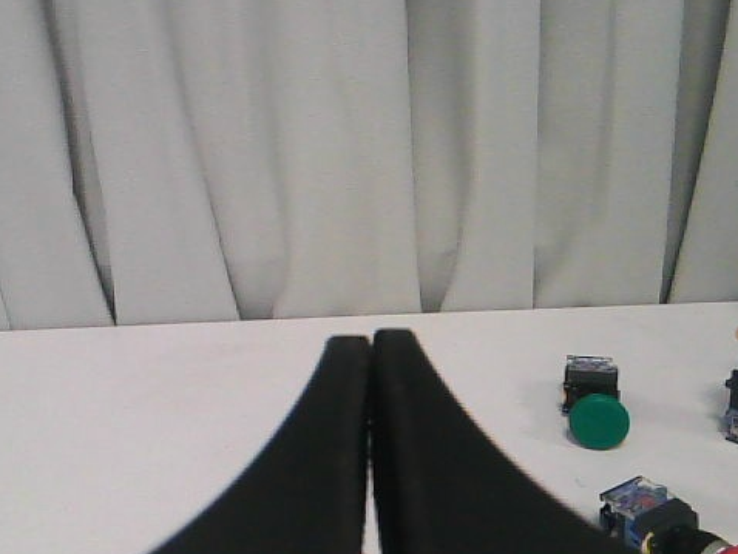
Give the 3D distance separating the surface at (16, 534) and the surface at (57, 451).

84 mm.

Is the surface at (48, 266) out past 2000 mm from the camera?

No.

How far back from the lens is the surface at (81, 514)?

477 mm.

For my depth test, please say which of the surface at (726, 190) and the surface at (57, 451) is the farther object.

The surface at (726, 190).

Where along the depth axis is the surface at (186, 65), counting from the camera?

611 mm.

